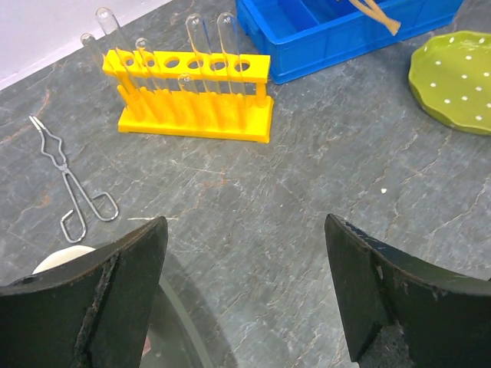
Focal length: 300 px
Length of the yellow rack (longest side)? No need to be exact. Tell me briefly.
The object referred to as the yellow rack is roughly 9 in long.
The yellow rack: how wide? No need to be exact. Tell me briefly.
The real-world width of the yellow rack is close to 5 in.
